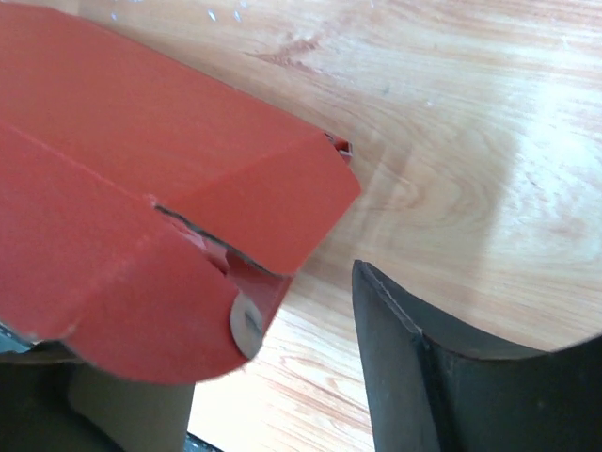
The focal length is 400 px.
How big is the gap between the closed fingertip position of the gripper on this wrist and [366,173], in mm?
52

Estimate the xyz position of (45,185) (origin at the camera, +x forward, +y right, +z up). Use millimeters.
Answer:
(57, -38, 6)

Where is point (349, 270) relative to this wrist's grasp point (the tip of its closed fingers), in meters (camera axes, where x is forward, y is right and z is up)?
(0.014, 0.033, -0.001)

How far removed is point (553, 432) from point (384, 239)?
0.111 meters

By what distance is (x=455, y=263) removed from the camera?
14.9 cm

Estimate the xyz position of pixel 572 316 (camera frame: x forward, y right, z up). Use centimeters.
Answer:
(14.1, 9.2, -3.1)

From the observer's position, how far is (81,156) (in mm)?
64

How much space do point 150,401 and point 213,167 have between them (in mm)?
52

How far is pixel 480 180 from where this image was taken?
138 millimetres

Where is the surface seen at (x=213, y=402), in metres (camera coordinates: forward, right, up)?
(0.209, -0.046, -0.092)

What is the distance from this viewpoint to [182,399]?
0.111 m

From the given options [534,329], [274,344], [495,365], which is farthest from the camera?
[274,344]

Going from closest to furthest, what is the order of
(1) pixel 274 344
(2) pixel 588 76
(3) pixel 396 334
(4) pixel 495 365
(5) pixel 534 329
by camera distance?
(4) pixel 495 365 → (3) pixel 396 334 → (2) pixel 588 76 → (5) pixel 534 329 → (1) pixel 274 344

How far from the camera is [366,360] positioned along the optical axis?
0.126 meters

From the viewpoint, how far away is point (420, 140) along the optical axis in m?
0.141

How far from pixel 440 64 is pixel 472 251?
0.065 m

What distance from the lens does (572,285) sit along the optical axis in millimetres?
138

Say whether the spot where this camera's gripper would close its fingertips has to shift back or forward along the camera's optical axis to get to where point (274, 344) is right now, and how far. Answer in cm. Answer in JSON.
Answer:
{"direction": "forward", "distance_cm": 3.7}

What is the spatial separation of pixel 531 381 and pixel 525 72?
110 mm

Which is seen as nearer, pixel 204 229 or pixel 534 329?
pixel 204 229

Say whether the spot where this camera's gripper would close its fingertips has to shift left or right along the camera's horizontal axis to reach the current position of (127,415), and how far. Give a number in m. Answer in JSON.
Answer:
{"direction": "left", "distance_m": 0.018}

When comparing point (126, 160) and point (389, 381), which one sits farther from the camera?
point (389, 381)

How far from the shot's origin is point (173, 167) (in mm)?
72

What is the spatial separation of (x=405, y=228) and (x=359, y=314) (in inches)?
1.46

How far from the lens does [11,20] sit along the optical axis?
123 millimetres

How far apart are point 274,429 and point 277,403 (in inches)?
0.65

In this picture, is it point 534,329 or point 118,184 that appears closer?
point 118,184
